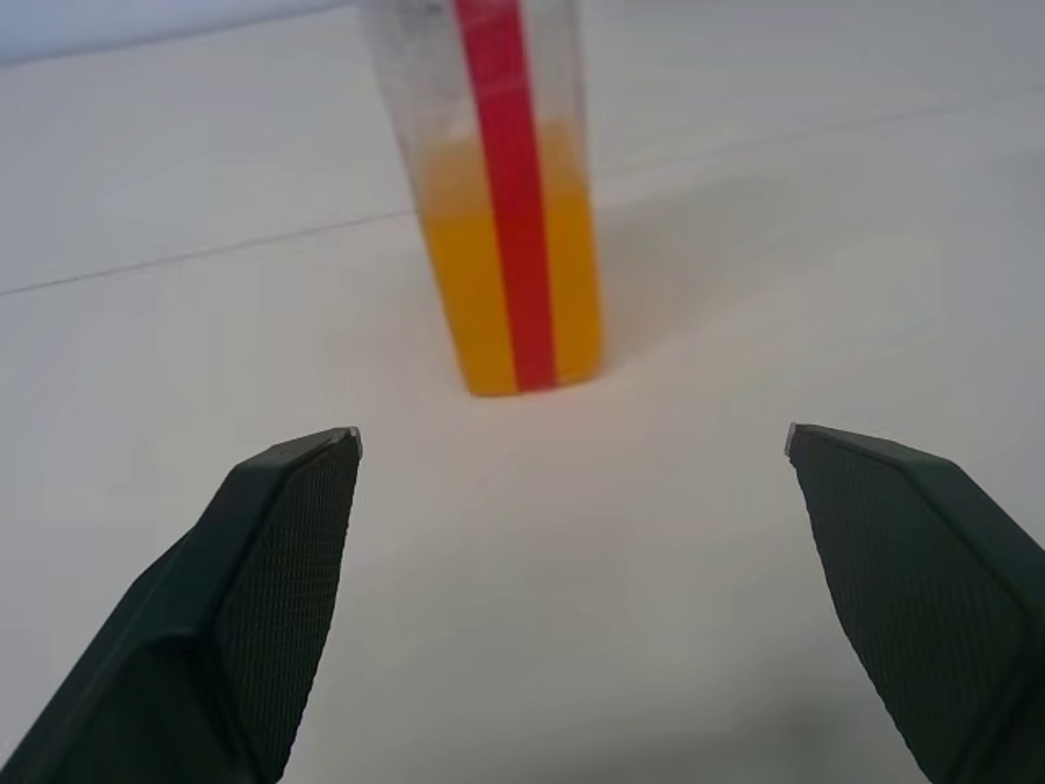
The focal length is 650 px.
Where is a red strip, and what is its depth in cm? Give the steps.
Pixel: (506, 134)
Endpoints: (491, 195), (541, 187)
Span in the image = sqrt((541 - 491)^2 + (195 - 187)^2) = 51 px
True span: about 1.2 cm
Distance = focal length * true span / span in the image = 650 * 1.2 / 51 = 15.3 cm
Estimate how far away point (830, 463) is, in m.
0.091
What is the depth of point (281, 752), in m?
0.069
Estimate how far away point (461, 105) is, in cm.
13.4
